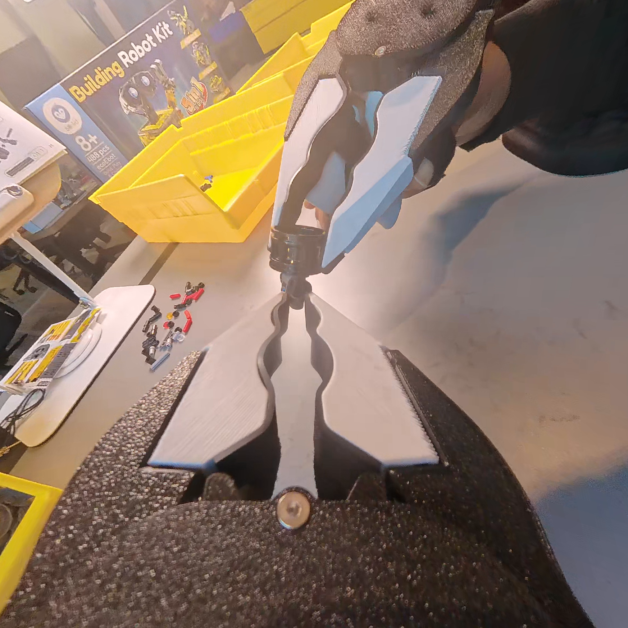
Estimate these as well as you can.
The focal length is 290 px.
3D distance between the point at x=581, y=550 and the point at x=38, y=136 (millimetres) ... 544
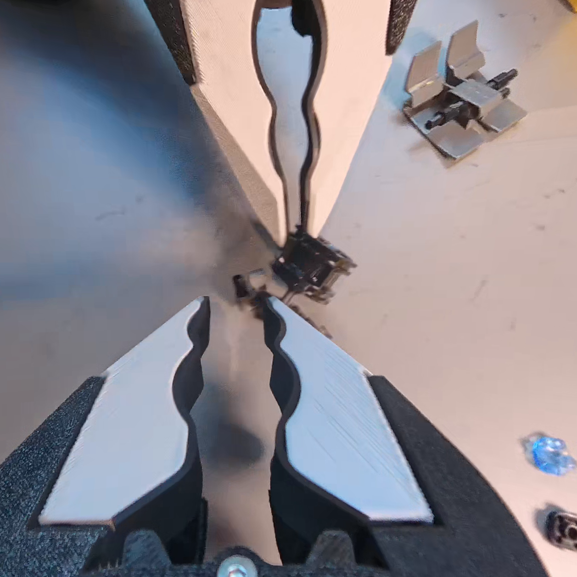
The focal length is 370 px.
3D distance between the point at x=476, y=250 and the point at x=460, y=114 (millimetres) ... 77
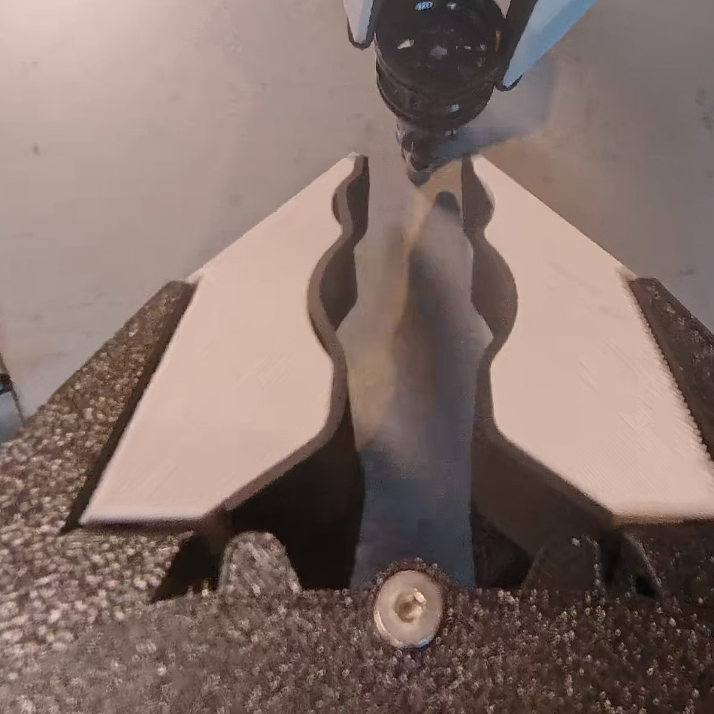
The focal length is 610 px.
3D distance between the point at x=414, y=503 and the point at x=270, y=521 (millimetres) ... 91
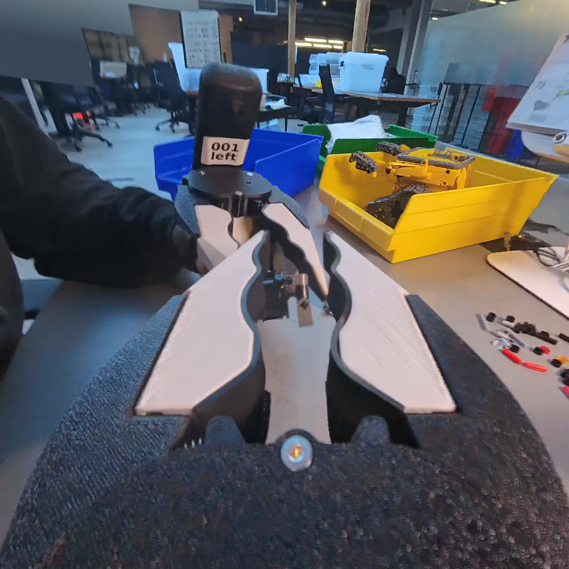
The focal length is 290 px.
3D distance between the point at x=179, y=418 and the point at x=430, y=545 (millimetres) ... 48
